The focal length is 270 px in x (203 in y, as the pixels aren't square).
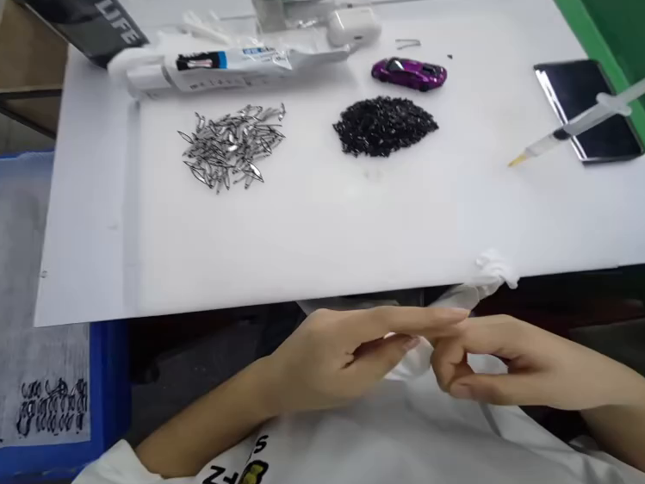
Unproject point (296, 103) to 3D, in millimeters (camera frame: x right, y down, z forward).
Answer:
(-26, -187, 272)

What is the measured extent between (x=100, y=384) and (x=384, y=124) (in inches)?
20.18

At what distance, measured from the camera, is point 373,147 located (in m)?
0.25

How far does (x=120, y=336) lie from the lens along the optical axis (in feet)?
1.32

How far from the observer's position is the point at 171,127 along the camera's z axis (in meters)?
0.27

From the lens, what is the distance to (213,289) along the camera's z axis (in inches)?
9.09

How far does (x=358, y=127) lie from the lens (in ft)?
0.82

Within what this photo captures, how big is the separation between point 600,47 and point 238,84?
1.347 ft

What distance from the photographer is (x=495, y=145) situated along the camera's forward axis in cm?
25.1

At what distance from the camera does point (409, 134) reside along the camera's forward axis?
0.25m

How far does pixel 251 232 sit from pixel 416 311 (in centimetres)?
16.0

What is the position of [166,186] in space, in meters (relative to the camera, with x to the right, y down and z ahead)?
(-0.146, -0.070, 0.258)

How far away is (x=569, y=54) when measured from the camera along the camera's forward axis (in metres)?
0.29

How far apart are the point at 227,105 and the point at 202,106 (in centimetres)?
2.6

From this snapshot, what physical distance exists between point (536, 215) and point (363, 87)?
9.25 inches

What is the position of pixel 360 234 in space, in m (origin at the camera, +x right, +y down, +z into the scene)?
(0.034, -0.009, 0.235)

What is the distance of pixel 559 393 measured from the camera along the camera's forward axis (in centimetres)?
14.7

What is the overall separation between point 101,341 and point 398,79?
21.09 inches
